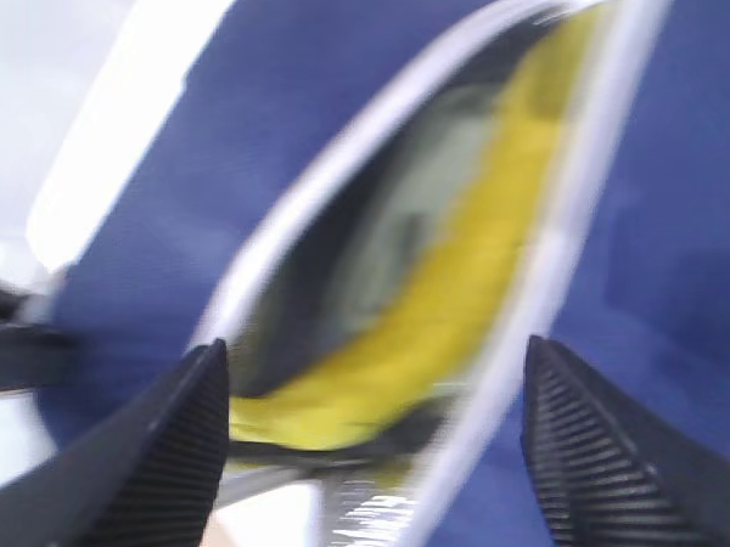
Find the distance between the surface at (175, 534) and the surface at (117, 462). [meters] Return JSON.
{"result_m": 0.024}
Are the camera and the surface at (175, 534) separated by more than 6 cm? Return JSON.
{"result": true}
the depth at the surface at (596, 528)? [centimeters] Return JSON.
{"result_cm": 8.8}
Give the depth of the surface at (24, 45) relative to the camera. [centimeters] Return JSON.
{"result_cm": 54.8}
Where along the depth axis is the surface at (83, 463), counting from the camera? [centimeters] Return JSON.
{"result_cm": 7.8}
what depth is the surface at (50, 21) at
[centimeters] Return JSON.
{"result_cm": 54.9}
